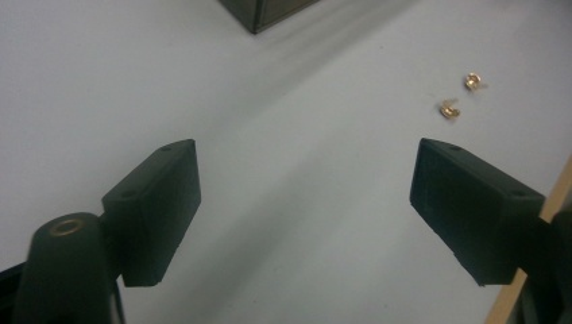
Depth of the spot at 105,159 from the viewer?
[A] 41.4 cm [B] 25.3 cm [C] 15.4 cm
[C] 15.4 cm

Tell me how far into the scene the spot at 211,20 sits, measured from the camera.
[A] 10.9 cm [B] 20.3 cm
[B] 20.3 cm

Which of the spot at 104,103 and the spot at 495,88 is at the front, depth-wise?
[A] the spot at 104,103 [B] the spot at 495,88
[A] the spot at 104,103

Let me know the depth of the spot at 161,18.
[A] 12.1 cm [B] 19.5 cm [C] 31.6 cm
[B] 19.5 cm

How much distance lies between the spot at 495,88 and the spot at 104,103, point to point?
[A] 29.1 cm [B] 19.6 cm
[A] 29.1 cm

Is the spot at 130,127 less than 33 cm from the camera?
[A] No [B] Yes
[B] Yes

So how far away from us is the spot at 286,120 in this picture?
[A] 18.7 cm [B] 9.1 cm
[A] 18.7 cm

